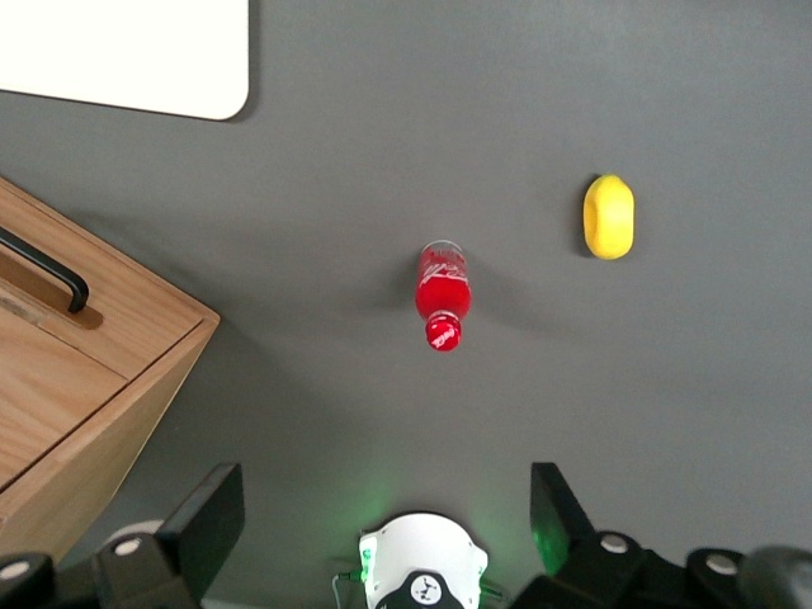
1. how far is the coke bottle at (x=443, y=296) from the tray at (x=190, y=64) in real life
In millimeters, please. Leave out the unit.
342
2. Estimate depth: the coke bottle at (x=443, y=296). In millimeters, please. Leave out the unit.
420
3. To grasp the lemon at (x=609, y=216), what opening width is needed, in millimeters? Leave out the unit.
51
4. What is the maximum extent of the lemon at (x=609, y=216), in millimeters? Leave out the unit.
84
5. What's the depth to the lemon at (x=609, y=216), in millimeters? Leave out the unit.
476
